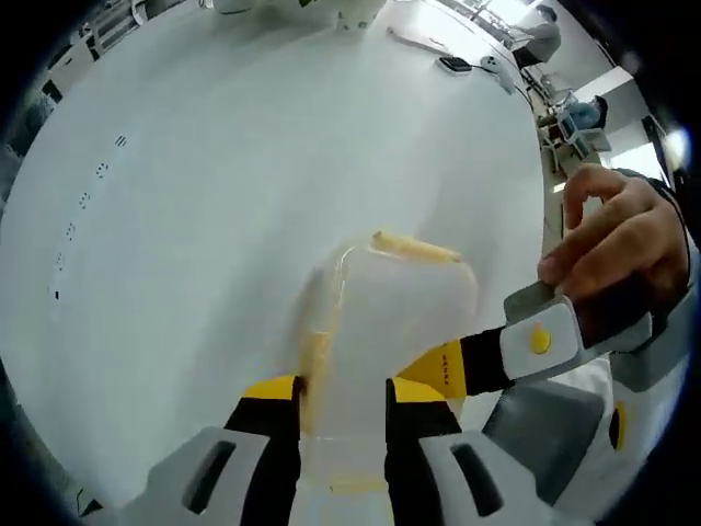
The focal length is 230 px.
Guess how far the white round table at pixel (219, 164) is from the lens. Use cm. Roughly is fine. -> 18 cm
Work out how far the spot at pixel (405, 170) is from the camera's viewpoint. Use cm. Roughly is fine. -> 22 cm
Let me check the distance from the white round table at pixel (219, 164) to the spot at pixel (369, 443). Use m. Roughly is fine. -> 0.30 m
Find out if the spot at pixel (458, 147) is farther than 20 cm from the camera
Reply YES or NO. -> YES
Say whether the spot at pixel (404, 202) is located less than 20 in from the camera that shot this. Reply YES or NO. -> YES
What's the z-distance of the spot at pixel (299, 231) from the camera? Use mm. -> 190 mm
